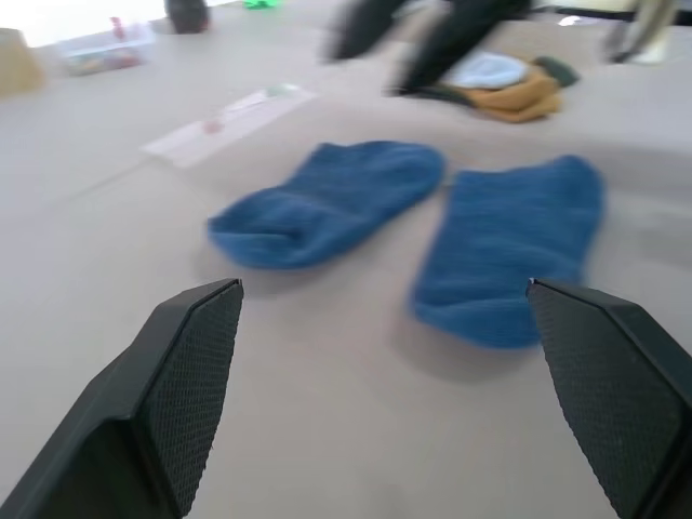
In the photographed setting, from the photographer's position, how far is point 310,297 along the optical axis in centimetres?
22.1

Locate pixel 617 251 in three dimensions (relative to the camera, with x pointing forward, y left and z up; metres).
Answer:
(0.242, -0.157, 0.006)

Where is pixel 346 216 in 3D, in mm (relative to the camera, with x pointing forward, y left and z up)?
(257, 0, 27)

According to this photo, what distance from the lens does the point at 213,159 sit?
0.35 meters

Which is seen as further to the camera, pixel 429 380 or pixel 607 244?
pixel 607 244

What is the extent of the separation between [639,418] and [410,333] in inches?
5.42

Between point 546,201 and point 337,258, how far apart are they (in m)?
0.13

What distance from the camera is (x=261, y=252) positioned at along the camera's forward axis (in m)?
0.23

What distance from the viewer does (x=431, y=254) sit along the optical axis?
232 millimetres

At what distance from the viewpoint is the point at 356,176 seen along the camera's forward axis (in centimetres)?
29.5

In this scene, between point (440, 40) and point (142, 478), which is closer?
point (142, 478)

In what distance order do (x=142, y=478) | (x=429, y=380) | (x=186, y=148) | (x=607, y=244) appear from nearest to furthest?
(x=142, y=478) → (x=429, y=380) → (x=607, y=244) → (x=186, y=148)

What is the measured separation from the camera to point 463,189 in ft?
0.90

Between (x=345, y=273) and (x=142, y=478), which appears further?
(x=345, y=273)

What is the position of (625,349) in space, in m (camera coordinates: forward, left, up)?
(0.067, -0.045, -0.014)

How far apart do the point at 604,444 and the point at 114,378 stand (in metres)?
0.08

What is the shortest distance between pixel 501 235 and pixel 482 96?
19.6cm

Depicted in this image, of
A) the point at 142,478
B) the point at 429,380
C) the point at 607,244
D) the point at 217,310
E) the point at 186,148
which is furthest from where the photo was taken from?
the point at 186,148

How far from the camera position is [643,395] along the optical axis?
0.207 feet

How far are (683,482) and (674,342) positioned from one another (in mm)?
21

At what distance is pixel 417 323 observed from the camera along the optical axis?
204 millimetres

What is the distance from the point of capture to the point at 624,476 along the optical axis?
0.220 ft

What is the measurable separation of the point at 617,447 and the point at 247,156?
330mm
